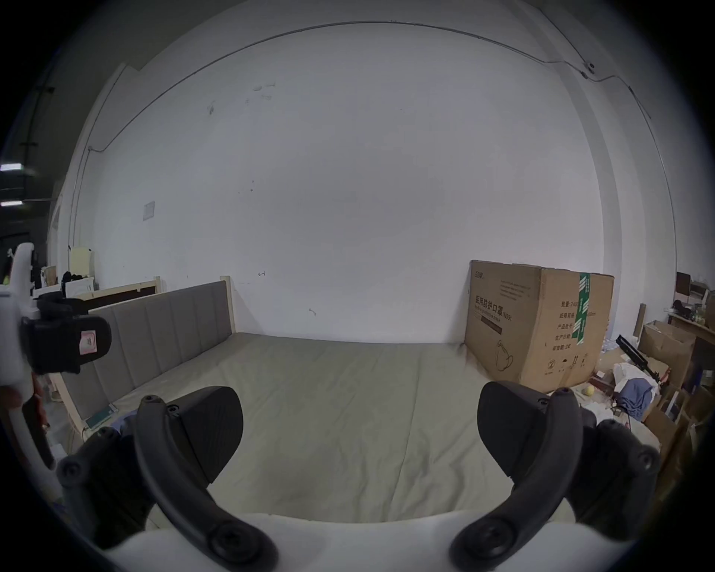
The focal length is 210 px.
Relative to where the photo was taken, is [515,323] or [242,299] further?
[242,299]

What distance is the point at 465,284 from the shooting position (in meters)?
1.132

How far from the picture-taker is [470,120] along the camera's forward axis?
3.132ft

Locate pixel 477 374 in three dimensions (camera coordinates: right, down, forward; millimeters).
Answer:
(538, 391, 797)

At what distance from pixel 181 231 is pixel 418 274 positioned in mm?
1786

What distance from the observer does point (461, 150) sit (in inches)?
39.53

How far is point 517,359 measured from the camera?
2.000 feet

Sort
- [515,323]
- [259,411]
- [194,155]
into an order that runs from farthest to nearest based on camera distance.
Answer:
[194,155] > [515,323] > [259,411]

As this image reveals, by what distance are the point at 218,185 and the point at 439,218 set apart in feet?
4.921

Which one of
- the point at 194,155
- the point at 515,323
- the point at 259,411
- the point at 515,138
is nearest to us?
the point at 259,411

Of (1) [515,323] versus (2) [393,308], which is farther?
(2) [393,308]

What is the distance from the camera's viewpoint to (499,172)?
0.991 meters

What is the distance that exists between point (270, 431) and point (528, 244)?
1.596 metres

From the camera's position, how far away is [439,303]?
1164 mm

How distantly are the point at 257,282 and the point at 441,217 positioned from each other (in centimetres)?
118.1

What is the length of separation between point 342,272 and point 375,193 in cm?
48.5

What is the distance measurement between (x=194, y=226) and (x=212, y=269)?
0.390 m

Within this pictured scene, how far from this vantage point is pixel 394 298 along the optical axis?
1.188 metres

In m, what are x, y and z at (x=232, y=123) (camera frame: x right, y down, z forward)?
(-0.956, -1.249, 1.119)

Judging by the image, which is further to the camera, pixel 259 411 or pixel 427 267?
pixel 427 267

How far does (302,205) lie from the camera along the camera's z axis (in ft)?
3.812

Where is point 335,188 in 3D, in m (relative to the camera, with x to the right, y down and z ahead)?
(-0.123, -0.560, 1.129)

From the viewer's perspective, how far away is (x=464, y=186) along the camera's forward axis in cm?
104.2
